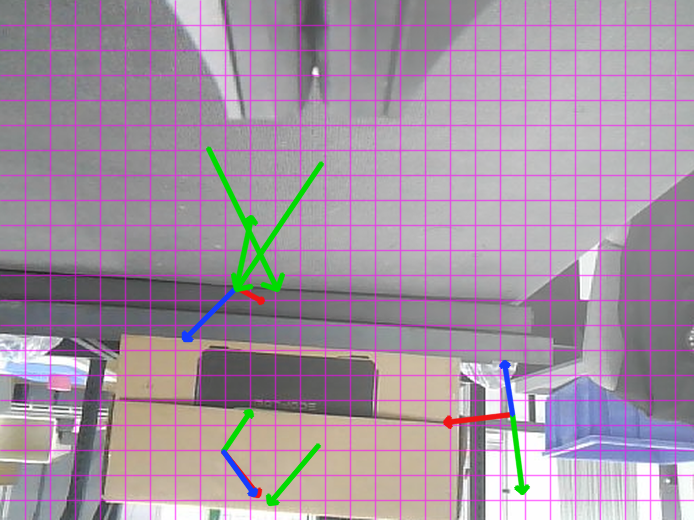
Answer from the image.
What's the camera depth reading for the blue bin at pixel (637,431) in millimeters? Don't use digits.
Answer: One thousand six hundred fifty-seven millimetres.
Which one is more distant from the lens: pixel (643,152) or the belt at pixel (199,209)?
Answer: The belt at pixel (199,209).
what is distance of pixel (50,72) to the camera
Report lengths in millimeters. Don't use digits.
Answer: Four hundred thirty-one millimetres.
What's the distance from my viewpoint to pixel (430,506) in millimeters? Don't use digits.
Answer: Nine hundred sixty-nine millimetres.
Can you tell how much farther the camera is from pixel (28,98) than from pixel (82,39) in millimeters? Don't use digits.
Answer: Sixty-eight millimetres.
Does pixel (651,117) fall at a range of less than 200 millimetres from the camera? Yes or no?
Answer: No.
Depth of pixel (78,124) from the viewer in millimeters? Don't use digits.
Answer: Four hundred ninety-six millimetres.
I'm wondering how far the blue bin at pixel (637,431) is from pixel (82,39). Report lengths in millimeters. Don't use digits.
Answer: One thousand six hundred six millimetres.
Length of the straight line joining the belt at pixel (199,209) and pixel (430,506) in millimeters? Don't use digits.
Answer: Five hundred sixty-seven millimetres.
